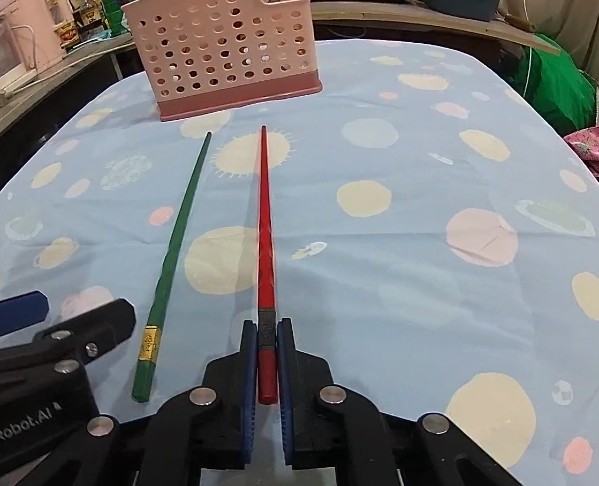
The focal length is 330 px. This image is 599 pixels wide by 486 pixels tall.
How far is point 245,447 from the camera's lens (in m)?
0.062

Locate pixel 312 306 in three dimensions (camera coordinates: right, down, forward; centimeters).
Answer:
(0.7, 3.1, 16.2)

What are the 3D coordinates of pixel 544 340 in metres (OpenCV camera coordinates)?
(0.128, 0.048, 0.131)

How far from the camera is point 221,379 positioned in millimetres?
84

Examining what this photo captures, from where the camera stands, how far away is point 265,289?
145mm

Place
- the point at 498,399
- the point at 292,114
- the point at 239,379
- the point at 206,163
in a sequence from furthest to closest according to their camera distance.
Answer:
the point at 292,114 → the point at 206,163 → the point at 498,399 → the point at 239,379

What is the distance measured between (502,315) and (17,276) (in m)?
0.334

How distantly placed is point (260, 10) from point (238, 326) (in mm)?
283

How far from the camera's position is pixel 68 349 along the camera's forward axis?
82mm

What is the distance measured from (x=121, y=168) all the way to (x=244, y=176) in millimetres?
133

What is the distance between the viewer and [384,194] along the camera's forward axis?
8.32 inches

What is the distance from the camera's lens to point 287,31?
0.925ft

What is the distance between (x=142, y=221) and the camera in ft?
0.720

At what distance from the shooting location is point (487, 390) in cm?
12.2

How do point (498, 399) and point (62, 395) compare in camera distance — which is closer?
point (62, 395)

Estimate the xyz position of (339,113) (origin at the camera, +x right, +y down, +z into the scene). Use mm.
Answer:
(38, -120, 291)

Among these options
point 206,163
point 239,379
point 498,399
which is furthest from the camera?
point 206,163

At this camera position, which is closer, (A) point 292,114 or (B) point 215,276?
(B) point 215,276

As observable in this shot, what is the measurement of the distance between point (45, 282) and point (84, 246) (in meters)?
0.042

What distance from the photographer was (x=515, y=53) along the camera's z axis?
2.120 ft

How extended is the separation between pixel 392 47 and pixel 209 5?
333 mm

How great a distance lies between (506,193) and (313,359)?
0.637 feet

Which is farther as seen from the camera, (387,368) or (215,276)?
(215,276)
